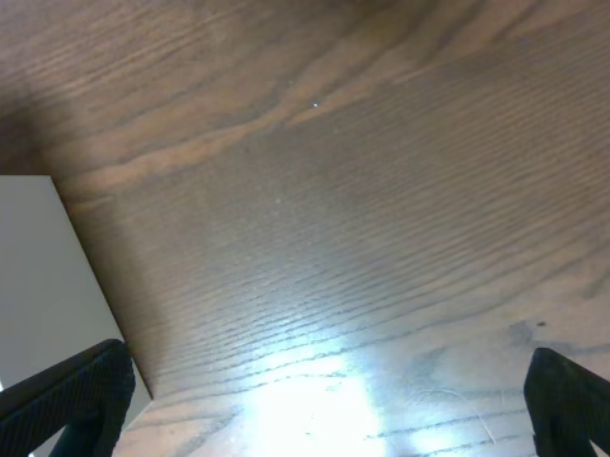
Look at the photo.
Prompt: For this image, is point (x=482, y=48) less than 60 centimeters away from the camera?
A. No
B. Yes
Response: B

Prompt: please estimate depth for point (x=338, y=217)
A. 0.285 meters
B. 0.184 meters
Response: A

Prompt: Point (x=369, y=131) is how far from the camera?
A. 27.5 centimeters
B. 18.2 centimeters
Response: A

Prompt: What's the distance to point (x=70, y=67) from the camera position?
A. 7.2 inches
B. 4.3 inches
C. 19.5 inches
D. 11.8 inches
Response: D

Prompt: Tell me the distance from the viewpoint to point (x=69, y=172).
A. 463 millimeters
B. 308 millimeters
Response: B

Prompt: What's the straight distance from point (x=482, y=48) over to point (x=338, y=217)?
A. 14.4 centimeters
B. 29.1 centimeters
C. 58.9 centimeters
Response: A

